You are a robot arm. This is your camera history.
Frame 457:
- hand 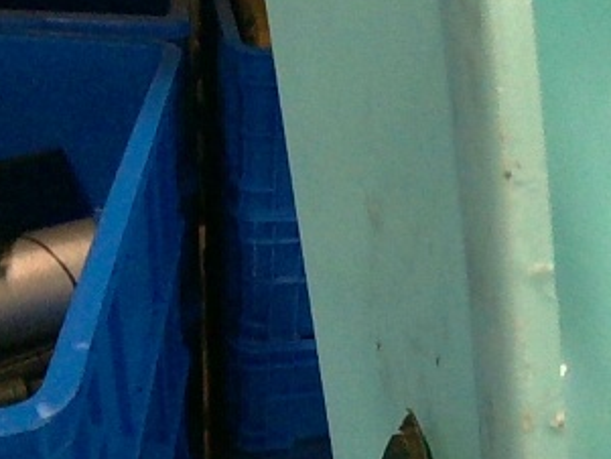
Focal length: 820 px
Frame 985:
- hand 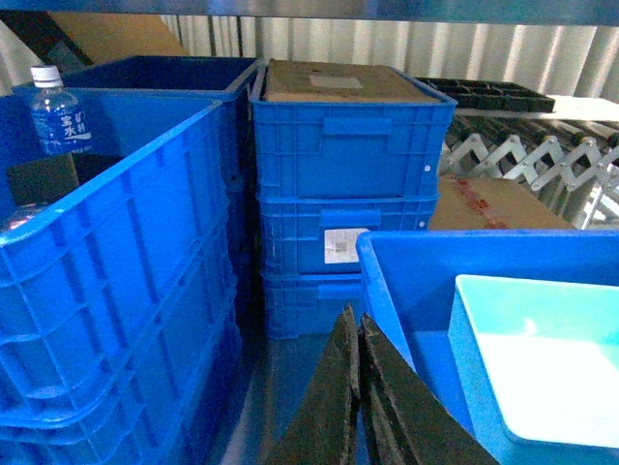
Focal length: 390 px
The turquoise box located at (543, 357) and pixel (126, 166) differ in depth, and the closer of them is pixel (126, 166).
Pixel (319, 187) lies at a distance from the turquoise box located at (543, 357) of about 16.5 inches.
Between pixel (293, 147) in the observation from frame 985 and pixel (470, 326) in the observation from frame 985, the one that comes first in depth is pixel (470, 326) in the observation from frame 985.
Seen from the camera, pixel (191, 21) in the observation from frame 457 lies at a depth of 29.6 inches.
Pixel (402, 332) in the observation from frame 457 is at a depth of 3.7 inches.
